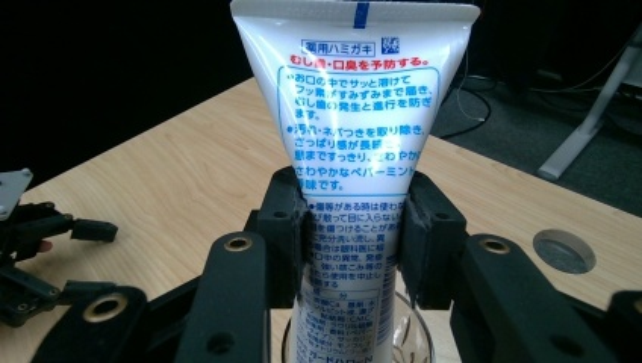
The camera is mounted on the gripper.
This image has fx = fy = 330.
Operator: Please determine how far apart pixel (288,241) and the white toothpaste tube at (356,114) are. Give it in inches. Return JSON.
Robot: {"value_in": 1.4}
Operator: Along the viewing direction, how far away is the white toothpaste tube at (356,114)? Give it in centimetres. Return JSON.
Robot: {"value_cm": 8.1}
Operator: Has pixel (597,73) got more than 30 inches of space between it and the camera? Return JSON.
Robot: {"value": true}
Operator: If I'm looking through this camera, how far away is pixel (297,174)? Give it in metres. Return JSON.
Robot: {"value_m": 0.087}
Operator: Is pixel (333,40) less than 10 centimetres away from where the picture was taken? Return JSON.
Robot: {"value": true}
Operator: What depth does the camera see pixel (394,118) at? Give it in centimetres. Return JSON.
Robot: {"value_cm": 8.1}
